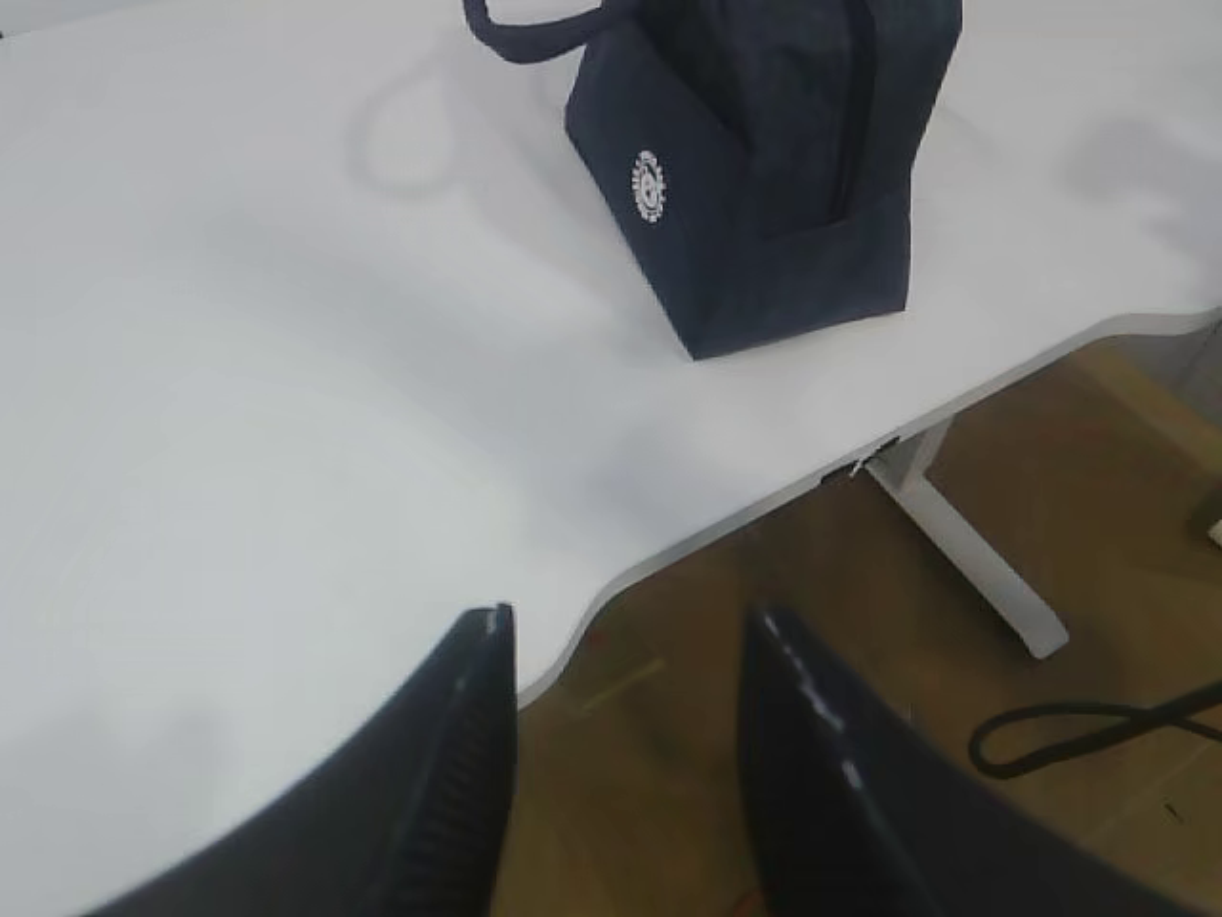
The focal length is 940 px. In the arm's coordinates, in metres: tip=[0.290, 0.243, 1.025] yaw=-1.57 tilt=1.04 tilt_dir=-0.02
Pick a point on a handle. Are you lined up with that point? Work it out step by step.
Handle: pixel (541, 42)
Going straight down, the gripper lands: below the image
Gap right in the image ≈ -0.037 m
Gap up in the image ≈ 0.417 m
Image right, in the arm's axes = (cos(yaw), sin(yaw)) = (cos(-1.57), sin(-1.57)) = (0.001, -1.000)
Image up, in the arm's axes = (-sin(yaw), cos(yaw)) = (1.000, 0.001)
Move = gap right * image right + gap up * image up = -0.037 * (0.001, -1.000) + 0.417 * (1.000, 0.001) = (0.417, 0.037) m
Target = tip + move = (0.290, 0.243) + (0.417, 0.037) = (0.707, 0.280) m
Length of the move = sqrt(0.417^2 + 0.037^2) = 0.419 m
Lined up (within 0.02 m)? 0.419 >= 0.02, so no
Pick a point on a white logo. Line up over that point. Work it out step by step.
White logo: pixel (646, 172)
Going straight down, the gripper lands: below the image
Gap right in the image ≈ 0.021 m
Gap up in the image ≈ 0.370 m
Image right, in the arm's axes = (cos(yaw), sin(yaw)) = (cos(-1.57), sin(-1.57)) = (0.001, -1.000)
Image up, in the arm's axes = (-sin(yaw), cos(yaw)) = (1.000, 0.001)
Move = gap right * image right + gap up * image up = 0.021 * (0.001, -1.000) + 0.370 * (1.000, 0.001) = (0.370, -0.021) m
Target = tip + move = (0.290, 0.243) + (0.370, -0.021) = (0.660, 0.222) m
Length of the move = sqrt(0.370^2 + (-0.021)^2) = 0.371 m
Lined up already (within 0.02 m)? 0.371 >= 0.02, so no
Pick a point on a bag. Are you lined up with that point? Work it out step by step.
Bag: pixel (745, 132)
Going straight down, the gripper lands: below the image
Gap right in the image ≈ 0.057 m
Gap up in the image ≈ 0.301 m
Image right, in the arm's axes = (cos(yaw), sin(yaw)) = (cos(-1.57), sin(-1.57)) = (0.001, -1.000)
Image up, in the arm's axes = (-sin(yaw), cos(yaw)) = (1.000, 0.001)
Move = gap right * image right + gap up * image up = 0.057 * (0.001, -1.000) + 0.301 * (1.000, 0.001) = (0.301, -0.057) m
Target = tip + move = (0.290, 0.243) + (0.301, -0.057) = (0.591, 0.186) m
Length of the move = sqrt(0.301^2 + (-0.057)^2) = 0.306 m
Lined up (within 0.02 m)? 0.306 >= 0.02, so no
